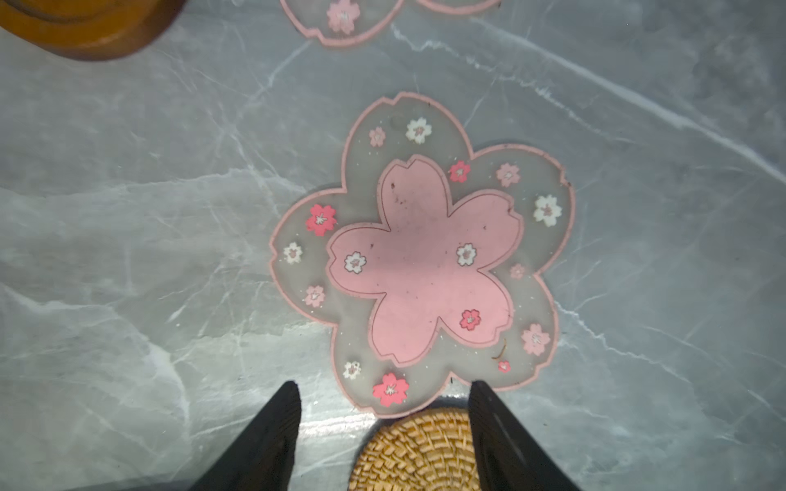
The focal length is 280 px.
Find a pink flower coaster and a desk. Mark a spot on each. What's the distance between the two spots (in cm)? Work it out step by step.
Pink flower coaster: at (425, 255), depth ~ 14.4 cm
Desk: at (127, 255), depth ~ 14.3 cm
Offset across the image ~ 15.5 cm
Depth offset = 14.4 - 14.3 = 0.1 cm
Straight-line distance = sqrt(offset across the image**2 + depth offset**2) = sqrt(15.5**2 + 0.1**2) = 15.5 cm
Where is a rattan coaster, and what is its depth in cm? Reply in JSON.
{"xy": [416, 454], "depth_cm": 14.8}
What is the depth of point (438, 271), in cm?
14.5
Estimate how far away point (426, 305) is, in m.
0.15
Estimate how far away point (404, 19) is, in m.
0.13
